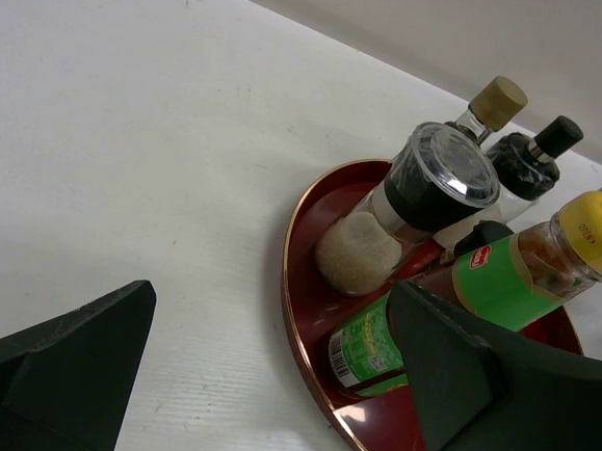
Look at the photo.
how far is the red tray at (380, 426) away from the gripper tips About 0.181 meters.
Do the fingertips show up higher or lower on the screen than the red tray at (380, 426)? Higher.
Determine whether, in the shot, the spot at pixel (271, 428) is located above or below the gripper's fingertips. Below.
